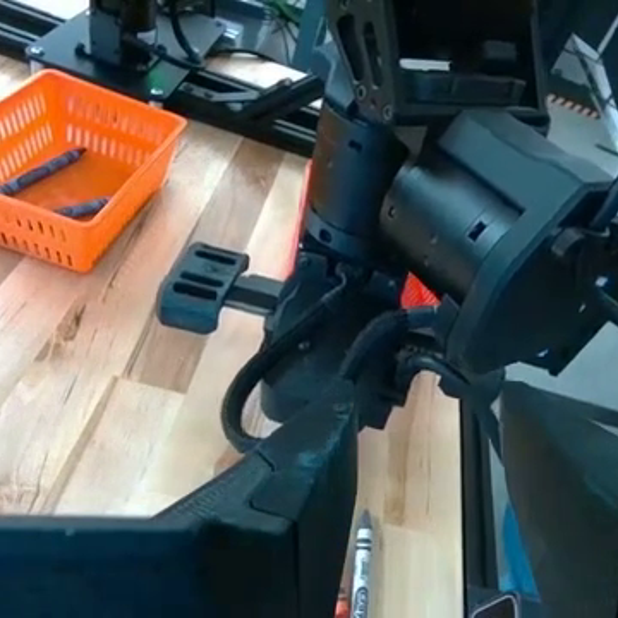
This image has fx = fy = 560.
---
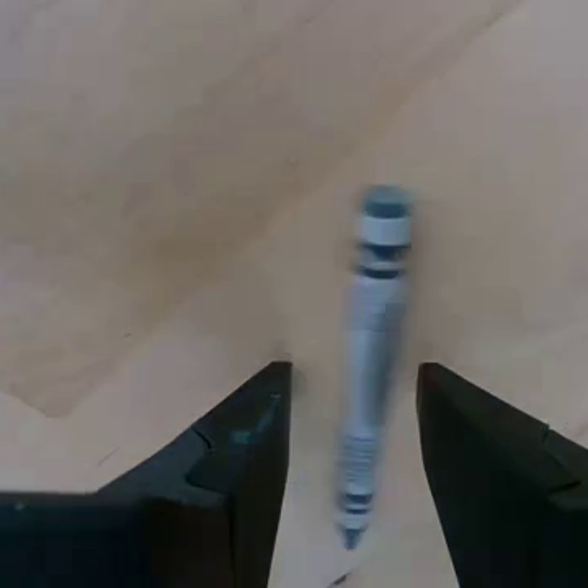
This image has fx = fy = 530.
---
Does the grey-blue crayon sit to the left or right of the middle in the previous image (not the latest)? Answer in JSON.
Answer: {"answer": "left"}
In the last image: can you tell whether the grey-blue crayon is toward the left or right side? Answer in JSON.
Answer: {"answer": "right"}
